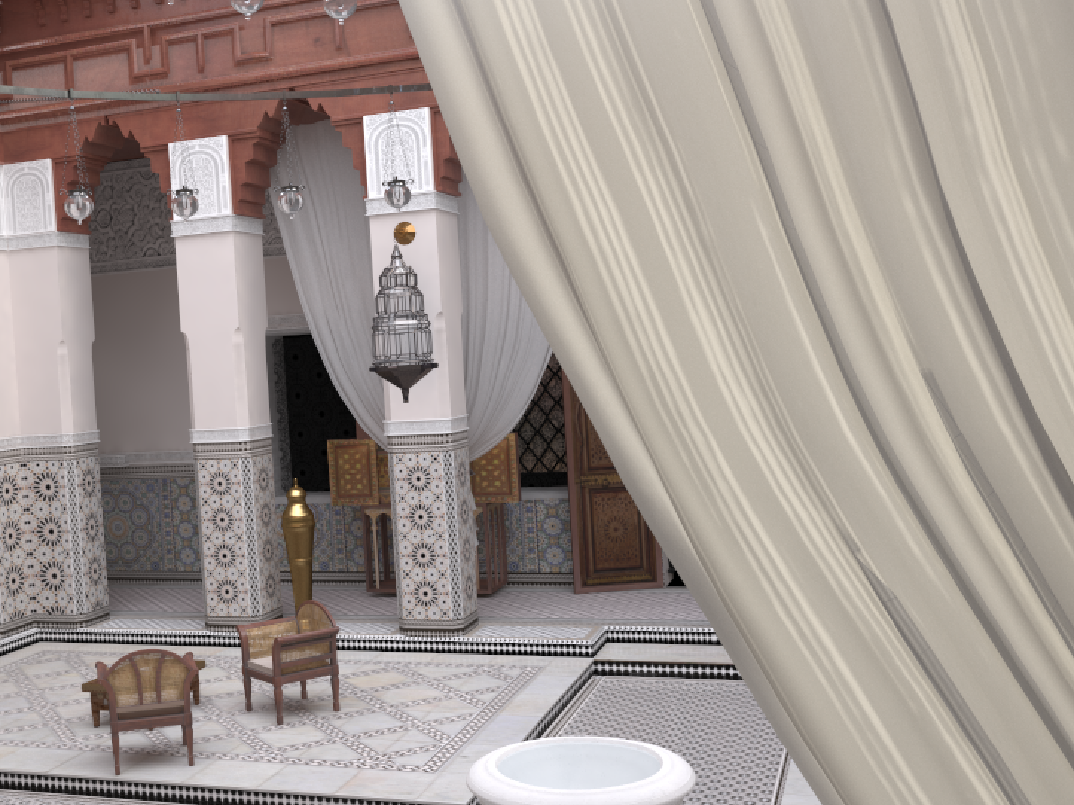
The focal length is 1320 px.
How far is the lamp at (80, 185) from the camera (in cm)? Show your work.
Edge pixels: (72, 96), (72, 219)
True size ~ 34.2 cm
Size in the image = 219 - 96 = 123 px
Depth = focal length * true size / size in the image = 1320 * 34.2 / 123 = 367.0 cm
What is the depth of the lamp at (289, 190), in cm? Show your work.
Edge pixels: (286, 98), (281, 212)
True size ~ 33.2 cm
Size in the image = sqrt((286 - 281)**2 + (212 - 98)**2) = 114 px
Depth = focal length * true size / size in the image = 1320 * 33.2 / 114 = 384.4 cm
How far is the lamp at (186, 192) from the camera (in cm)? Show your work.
Edge pixels: (178, 94), (191, 219)
True size ~ 36.1 cm
Size in the image = sqrt((191 - 178)**2 + (219 - 94)**2) = 126 px
Depth = focal length * true size / size in the image = 1320 * 36.1 / 126 = 378.2 cm
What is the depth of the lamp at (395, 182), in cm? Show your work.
Edge pixels: (388, 90), (407, 203)
True size ~ 33.8 cm
Size in the image = sqrt((407 - 388)**2 + (203 - 90)**2) = 115 px
Depth = focal length * true size / size in the image = 1320 * 33.8 / 115 = 388.0 cm
